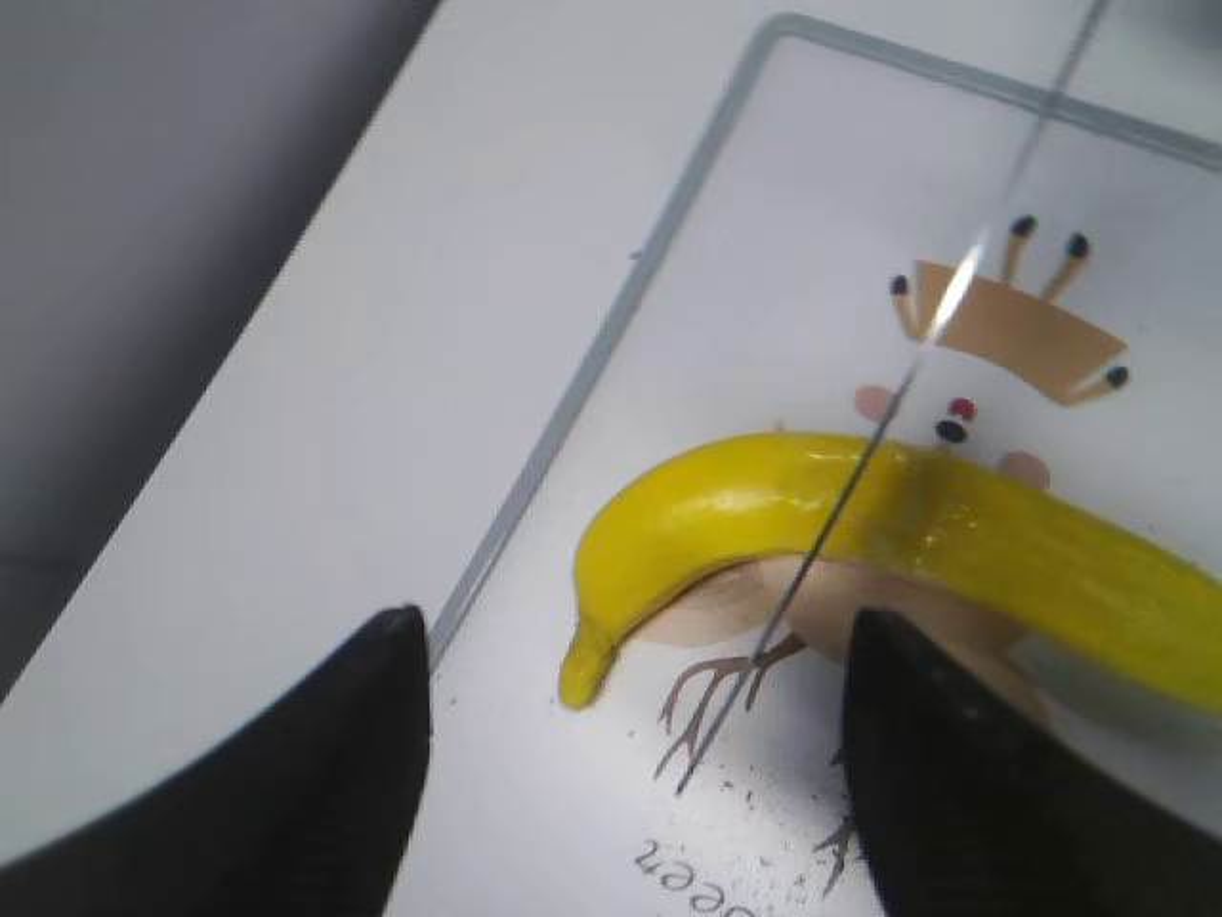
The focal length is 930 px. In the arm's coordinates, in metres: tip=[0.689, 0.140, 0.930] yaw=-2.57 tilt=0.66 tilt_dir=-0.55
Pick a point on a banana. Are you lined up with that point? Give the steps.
Banana: at (930, 516)
Where the gripper would land, going straight down: (798, 665)
Gap right in the picture: about 0.037 m
Gap up in the picture: about 0.038 m
Picture right, in the arm's axes = (cos(yaw), sin(yaw)) = (cos(-2.57), sin(-2.57)) = (-0.841, -0.541)
Picture up, in the arm's axes = (-sin(yaw), cos(yaw)) = (0.541, -0.841)
Move = gap right * picture right + gap up * picture up = 0.037 * (-0.841, -0.541) + 0.038 * (0.541, -0.841) = (-0.011, -0.052) m
New position = tip + move = (0.689, 0.140) + (-0.011, -0.052) = (0.678, 0.088) m
Length of the move = sqrt((-0.011)^2 + (-0.052)^2) = 0.053 m
Lined up (within 0.02 m)? 0.053 >= 0.02, so no
